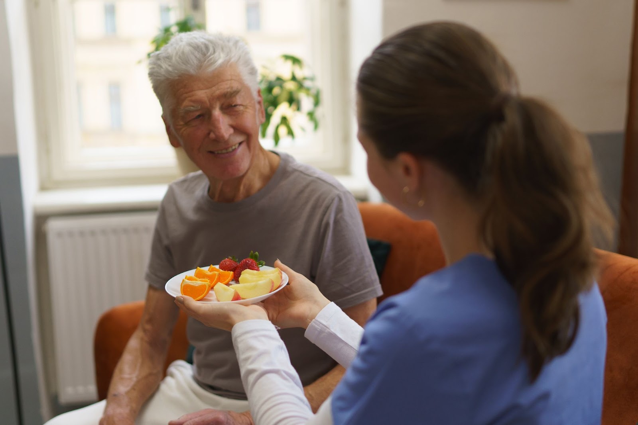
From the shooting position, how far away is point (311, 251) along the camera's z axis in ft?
4.50

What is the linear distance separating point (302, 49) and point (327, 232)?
175 centimetres

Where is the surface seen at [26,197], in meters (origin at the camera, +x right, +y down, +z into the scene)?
(-1.14, -0.06, 2.38)

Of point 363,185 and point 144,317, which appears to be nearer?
point 144,317

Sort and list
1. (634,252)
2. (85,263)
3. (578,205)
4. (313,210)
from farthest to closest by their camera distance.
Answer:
(85,263), (634,252), (313,210), (578,205)

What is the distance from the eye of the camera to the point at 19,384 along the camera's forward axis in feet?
7.92

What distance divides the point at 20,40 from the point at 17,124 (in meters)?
0.38

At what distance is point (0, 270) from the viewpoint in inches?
91.1

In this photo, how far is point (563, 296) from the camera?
2.36ft

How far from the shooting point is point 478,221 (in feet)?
2.54

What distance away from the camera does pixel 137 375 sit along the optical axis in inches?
58.9

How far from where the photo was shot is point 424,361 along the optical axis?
2.29 feet

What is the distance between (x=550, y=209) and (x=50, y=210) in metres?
2.22

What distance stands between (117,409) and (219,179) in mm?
585

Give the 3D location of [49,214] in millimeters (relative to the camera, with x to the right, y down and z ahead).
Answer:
(-1098, 6, 2492)

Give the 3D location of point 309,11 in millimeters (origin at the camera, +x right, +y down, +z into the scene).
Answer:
(-45, -937, 2850)

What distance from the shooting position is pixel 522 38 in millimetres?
2375

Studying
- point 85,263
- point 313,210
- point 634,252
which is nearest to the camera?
point 313,210

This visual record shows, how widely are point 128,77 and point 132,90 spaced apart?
0.20 ft

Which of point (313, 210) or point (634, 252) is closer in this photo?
point (313, 210)

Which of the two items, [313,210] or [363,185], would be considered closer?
[313,210]

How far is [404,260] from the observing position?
1.86 m

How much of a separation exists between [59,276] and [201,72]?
4.89 feet
